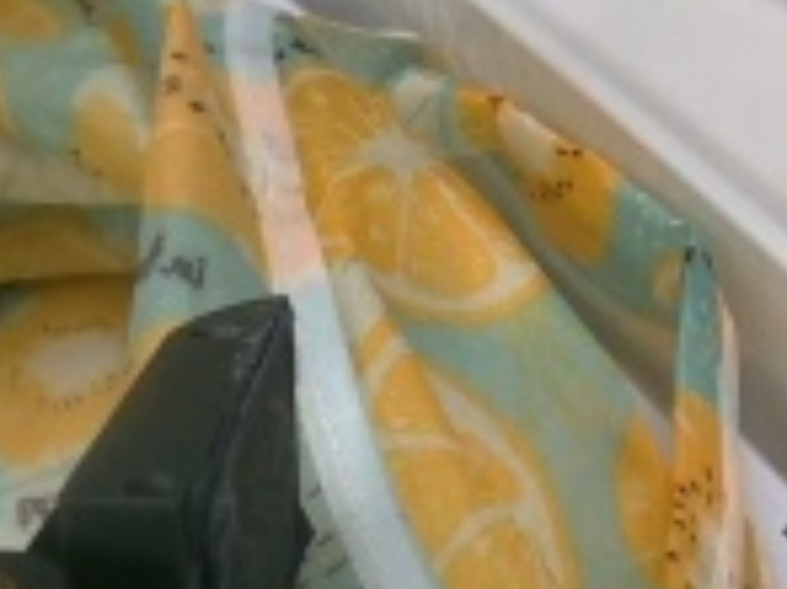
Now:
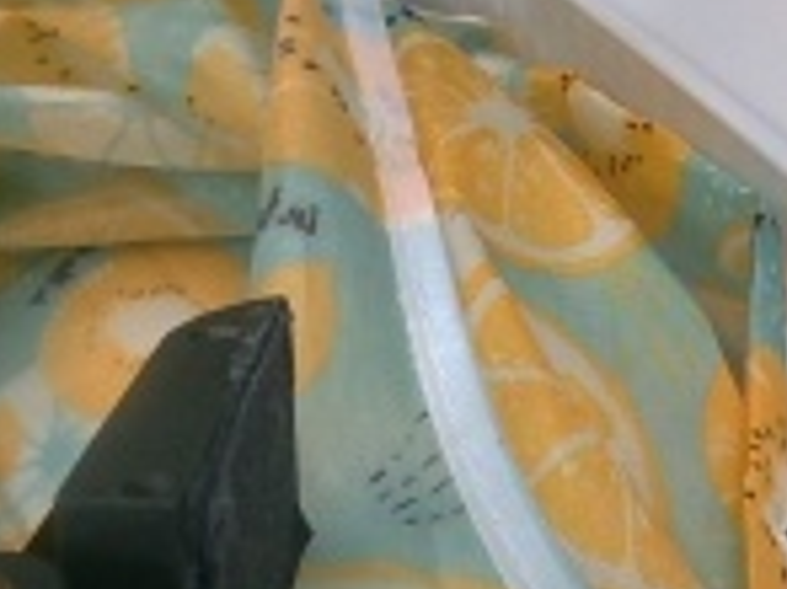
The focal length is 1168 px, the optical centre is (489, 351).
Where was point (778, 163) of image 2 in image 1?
[706, 191]
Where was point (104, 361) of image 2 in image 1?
[28, 401]
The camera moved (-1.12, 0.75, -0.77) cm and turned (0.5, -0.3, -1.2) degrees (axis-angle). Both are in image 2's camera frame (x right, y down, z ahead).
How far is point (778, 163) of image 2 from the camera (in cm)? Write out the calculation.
In image 1: (706, 191)
Lens distortion: small
Corrected for the turn = (706, 191) rotated by (-0.5, 0.3, 1.2) degrees = (715, 206)
Shift in x = 715 - 778 = -63 px
Pixels from centre = 715 - 489 = 226 px
Depth = (focal length * move right - pixels from centre * move ahead) / shift = (1168 * (-1.12) - 226 * (-0.77)) / (-63) = (-1308.16 - (-174.02)) / (-63) = -1134.14 / (-63) = 18.0 cm
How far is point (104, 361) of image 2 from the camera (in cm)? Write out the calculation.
In image 1: (28, 401)
Lens distortion: small
Corrected for the turn = (28, 401) rotated by (-0.5, 0.3, 1.2) degrees = (34, 402)
Shift in x = 34 - 104 = -70 px
Pixels from centre = 34 - 489 = -455 px
Depth = (focal length * move right - pixels from centre * move ahead) / shift = (1168 * (-1.12) - (-455) * (-0.77)) / (-70) = (-1308.16 - 350.35) / (-70) = -1658.51 / (-70) = 23.7 cm
